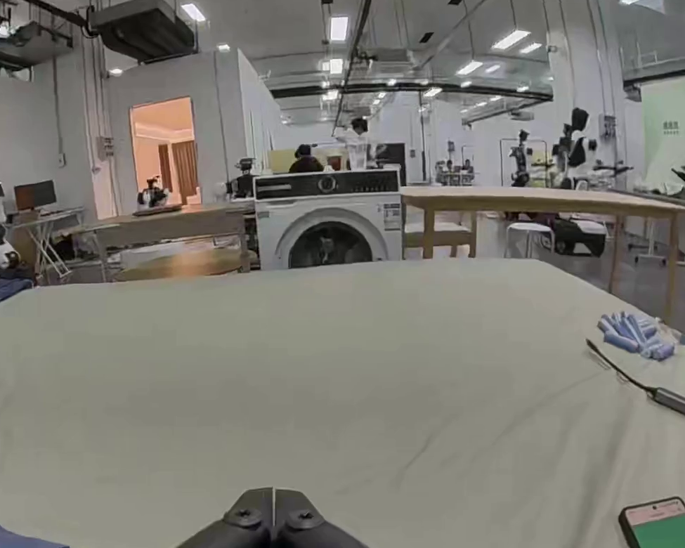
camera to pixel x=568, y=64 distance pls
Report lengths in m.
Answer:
Approximately 5.39 meters.
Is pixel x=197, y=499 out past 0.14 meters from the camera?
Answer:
yep
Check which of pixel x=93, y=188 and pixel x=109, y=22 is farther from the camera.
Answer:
That would be pixel x=93, y=188.
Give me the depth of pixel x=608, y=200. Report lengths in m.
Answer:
About 1.65 meters.
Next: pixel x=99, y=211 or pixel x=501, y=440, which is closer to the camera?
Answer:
It's pixel x=501, y=440.
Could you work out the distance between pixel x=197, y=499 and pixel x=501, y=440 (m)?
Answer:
That's roughly 0.31 meters.
